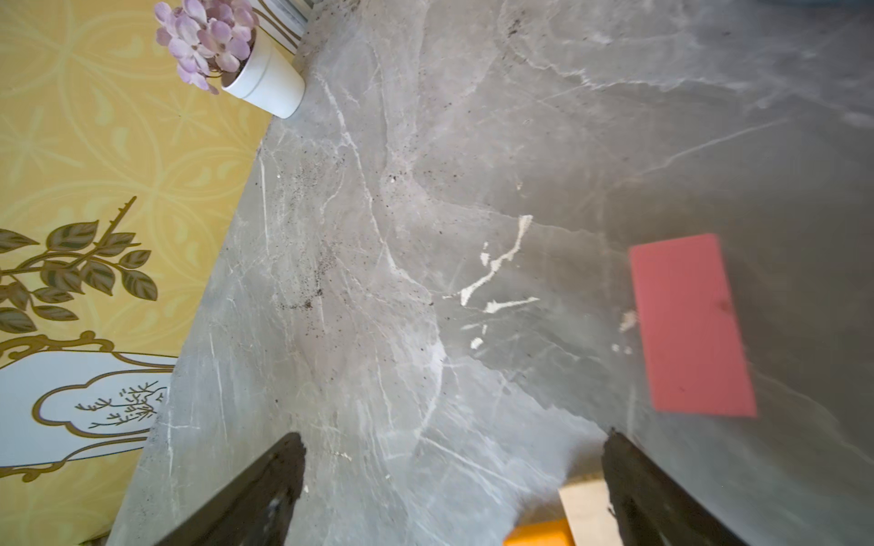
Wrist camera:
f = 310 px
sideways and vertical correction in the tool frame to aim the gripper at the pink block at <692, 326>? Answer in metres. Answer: Right 0.088 metres / up 0.022 metres
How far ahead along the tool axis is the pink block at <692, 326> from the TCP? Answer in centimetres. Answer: 3.0 centimetres
